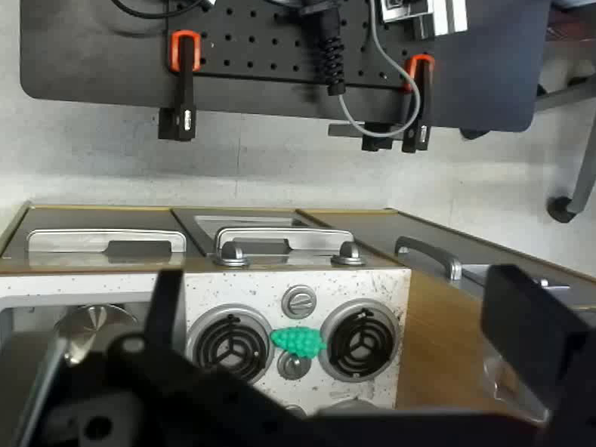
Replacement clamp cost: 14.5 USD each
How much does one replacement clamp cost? One replacement clamp costs 14.5 USD.
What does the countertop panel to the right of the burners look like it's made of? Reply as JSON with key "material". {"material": "wood"}
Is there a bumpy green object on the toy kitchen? Yes, there's a bumpy green object on it.
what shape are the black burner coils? They're round spirals.
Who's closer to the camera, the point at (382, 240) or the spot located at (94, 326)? the spot located at (94, 326)
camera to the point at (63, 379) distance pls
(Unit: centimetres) 10 centimeters
